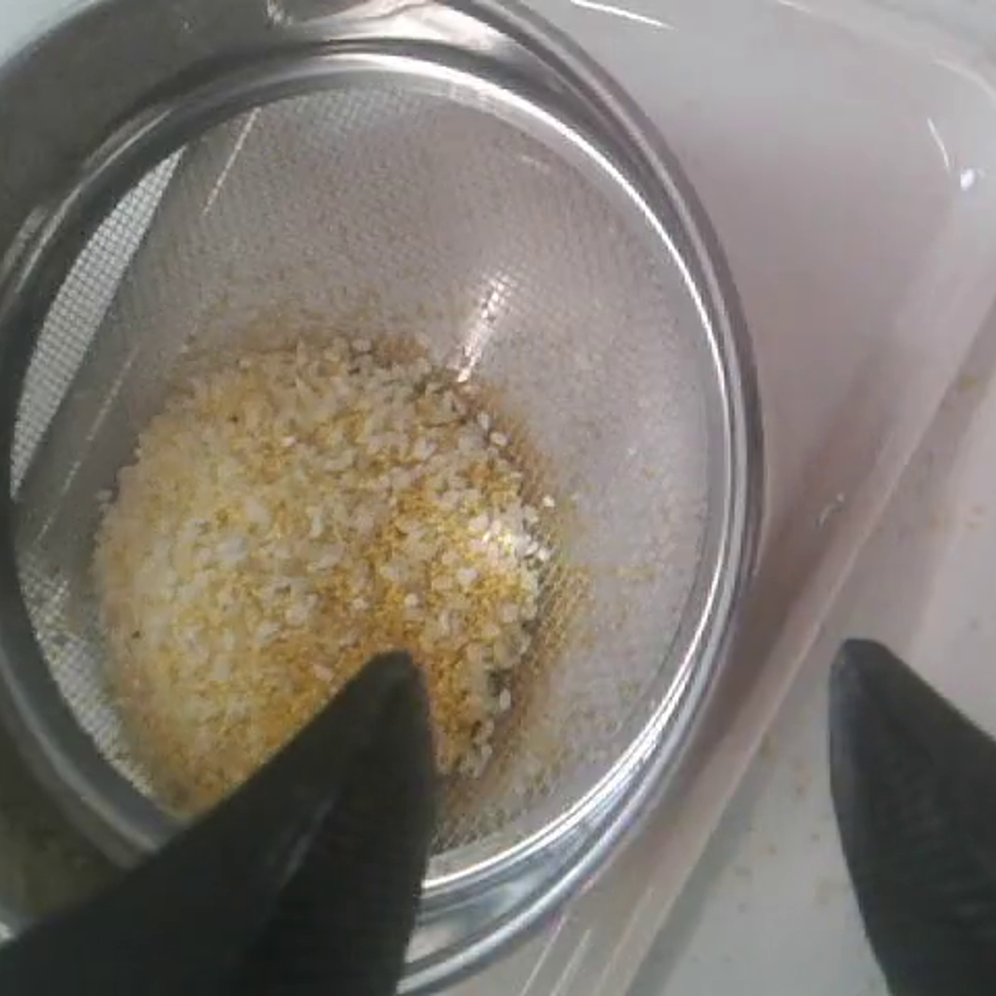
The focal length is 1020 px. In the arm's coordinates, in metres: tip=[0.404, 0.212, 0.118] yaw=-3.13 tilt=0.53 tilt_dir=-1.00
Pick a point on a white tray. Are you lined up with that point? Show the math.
White tray: pixel (858, 154)
Going straight down, the gripper lands at: (744, 660)
Gap right in the image ~ 0.022 m
Gap up in the image ~ 0.109 m
Image right, in the arm's axes = (cos(yaw), sin(yaw)) = (cos(-3.13), sin(-3.13)) = (-1.000, -0.012)
Image up, in the arm's axes = (-sin(yaw), cos(yaw)) = (0.012, -1.000)
Move = gap right * image right + gap up * image up = 0.022 * (-1.000, -0.012) + 0.109 * (0.012, -1.000) = (-0.021, -0.109) m
Target = tip + move = (0.404, 0.212) + (-0.021, -0.109) = (0.383, 0.103) m
Distance to move = sqrt((-0.021)**2 + (-0.109)**2) = 0.111 m
Lined up (within 0.02 m)? 0.111 >= 0.02, so no
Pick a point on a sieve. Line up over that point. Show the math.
Sieve: pixel (189, 177)
Going straight down, the gripper lands at: (744, 660)
Gap right in the image ~ -0.130 m
Gap up in the image ~ 0.109 m
Image right, in the arm's axes = (cos(yaw), sin(yaw)) = (cos(-3.13), sin(-3.13)) = (-1.000, -0.012)
Image up, in the arm's axes = (-sin(yaw), cos(yaw)) = (0.012, -1.000)
Move = gap right * image right + gap up * image up = -0.130 * (-1.000, -0.012) + 0.109 * (0.012, -1.000) = (0.131, -0.107) m
Target = tip + move = (0.404, 0.212) + (0.131, -0.107) = (0.535, 0.105) m
Distance to move = sqrt(0.131**2 + (-0.107)**2) = 0.169 m
Lined up before the move (within 0.02 m)? 0.169 >= 0.02, so no
